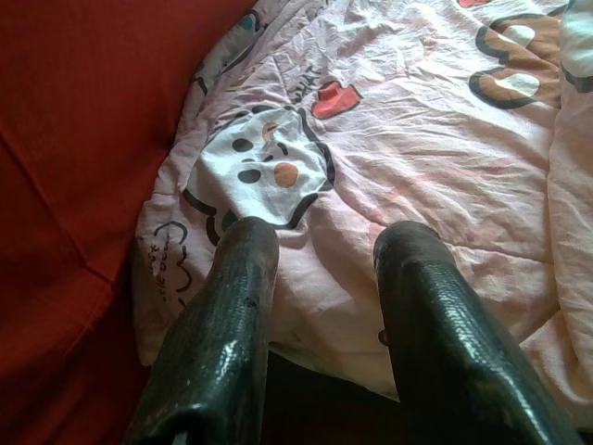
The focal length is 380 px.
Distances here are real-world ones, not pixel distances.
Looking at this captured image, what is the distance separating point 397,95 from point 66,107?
12.41 inches

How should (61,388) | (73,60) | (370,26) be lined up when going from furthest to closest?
(370,26) > (61,388) > (73,60)

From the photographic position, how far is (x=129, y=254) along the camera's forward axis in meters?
0.473

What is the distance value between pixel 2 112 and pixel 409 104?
34.6 centimetres

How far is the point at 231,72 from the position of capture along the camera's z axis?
1.930ft

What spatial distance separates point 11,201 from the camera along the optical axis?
27.2cm

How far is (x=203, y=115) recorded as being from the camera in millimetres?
529

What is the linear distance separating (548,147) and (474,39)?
210mm

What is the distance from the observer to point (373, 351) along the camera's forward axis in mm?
314

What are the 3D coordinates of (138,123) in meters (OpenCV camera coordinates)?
(-0.179, -0.111, 0.419)

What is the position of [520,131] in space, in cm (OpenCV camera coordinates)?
(18.9, -7.8, 31.6)

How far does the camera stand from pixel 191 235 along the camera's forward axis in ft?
1.293

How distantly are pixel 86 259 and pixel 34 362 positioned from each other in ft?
0.347

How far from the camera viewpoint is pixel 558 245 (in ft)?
0.806

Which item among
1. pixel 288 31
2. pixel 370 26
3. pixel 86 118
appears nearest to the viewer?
pixel 86 118

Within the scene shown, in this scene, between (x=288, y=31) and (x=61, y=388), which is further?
(x=288, y=31)

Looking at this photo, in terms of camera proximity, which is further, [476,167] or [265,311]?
[476,167]

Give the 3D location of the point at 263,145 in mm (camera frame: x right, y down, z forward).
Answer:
(-37, -84, 408)

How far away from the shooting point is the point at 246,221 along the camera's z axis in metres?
0.096

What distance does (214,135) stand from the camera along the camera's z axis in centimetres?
44.8

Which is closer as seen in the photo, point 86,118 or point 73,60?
point 73,60

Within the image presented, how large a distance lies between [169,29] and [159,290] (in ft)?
0.963

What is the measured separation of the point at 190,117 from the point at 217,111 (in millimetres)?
69
